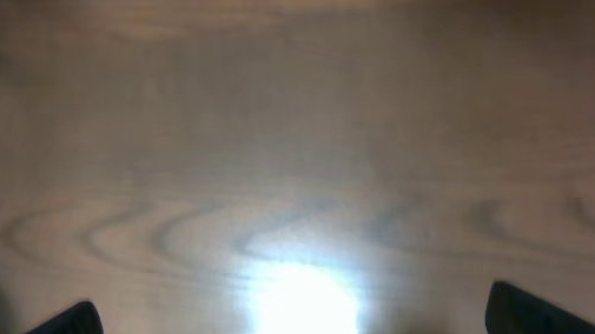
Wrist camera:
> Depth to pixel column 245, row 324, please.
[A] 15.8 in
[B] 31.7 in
[A]
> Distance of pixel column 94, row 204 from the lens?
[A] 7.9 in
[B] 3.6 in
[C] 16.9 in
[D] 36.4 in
[C]
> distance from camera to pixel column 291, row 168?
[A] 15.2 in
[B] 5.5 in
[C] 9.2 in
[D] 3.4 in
[A]
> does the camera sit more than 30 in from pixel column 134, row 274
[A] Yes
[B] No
[B]
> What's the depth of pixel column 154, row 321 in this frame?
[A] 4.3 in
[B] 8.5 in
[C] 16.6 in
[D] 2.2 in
[C]
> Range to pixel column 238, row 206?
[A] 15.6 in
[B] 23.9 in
[A]
